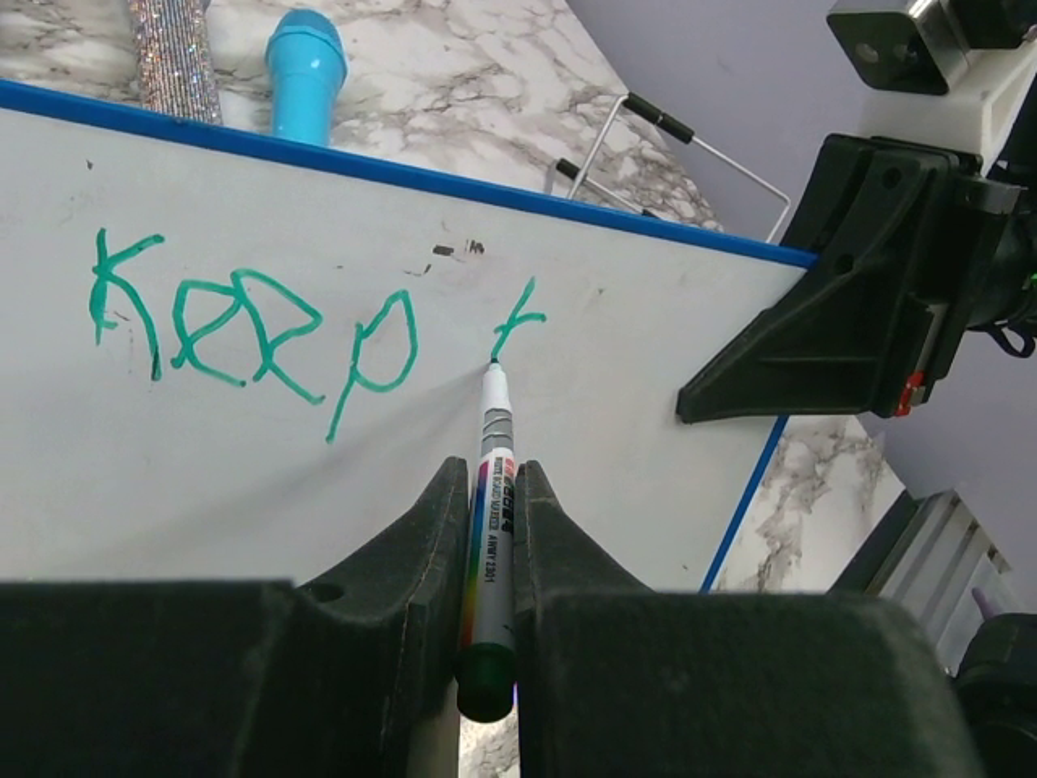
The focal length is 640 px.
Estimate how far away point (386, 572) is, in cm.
8.5
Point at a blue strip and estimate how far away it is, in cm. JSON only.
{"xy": [783, 420], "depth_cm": 27.8}
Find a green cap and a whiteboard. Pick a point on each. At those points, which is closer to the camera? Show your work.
Green cap: pixel (483, 663), depth ~ 8.9 cm
Whiteboard: pixel (203, 299), depth ~ 17.1 cm
Depths: 8.9 < 17.1
Answer: green cap
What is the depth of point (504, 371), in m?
0.215
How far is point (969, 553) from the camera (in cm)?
59.7
